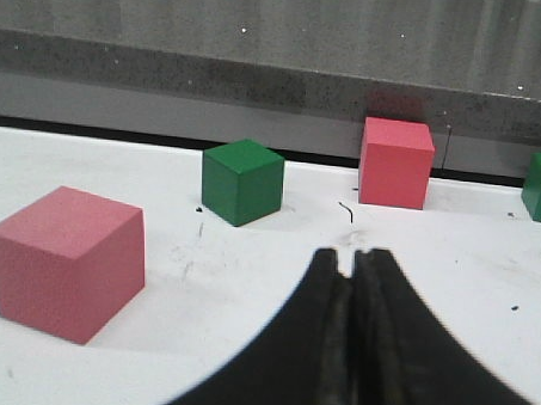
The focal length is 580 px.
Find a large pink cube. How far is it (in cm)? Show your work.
Pixel: (65, 262)
Edges: (44, 332), (85, 191)
Span in pixels = √((85 - 44)² + (332 - 191)²) = 147 px
True span ≈ 8.5 cm
Depth = focal length · true span / span in pixels = 580 · 8.5 / 147 = 33.5 cm
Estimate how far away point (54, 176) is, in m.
0.50
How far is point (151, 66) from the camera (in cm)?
55.0
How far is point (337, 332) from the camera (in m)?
0.09
